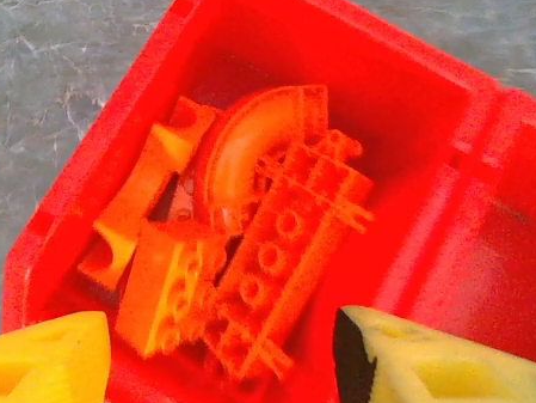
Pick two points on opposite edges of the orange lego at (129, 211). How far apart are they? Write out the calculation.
Actual size ≈ 8.8 cm
Edges: (91, 278), (194, 102)
Size in pixels = √((194 - 91)² + (278 - 102)²) = 204 px
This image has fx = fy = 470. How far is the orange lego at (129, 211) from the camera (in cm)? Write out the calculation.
Depth = focal length · actual size / size in pixels = 470 · 8.8 / 204 = 20.3 cm
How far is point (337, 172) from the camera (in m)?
0.188
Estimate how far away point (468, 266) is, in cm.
23.3
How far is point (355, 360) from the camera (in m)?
0.079
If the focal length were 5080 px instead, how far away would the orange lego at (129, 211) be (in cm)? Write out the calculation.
Depth = focal length · actual size / size in pixels = 5080 · 8.8 / 204 = 219.1 cm
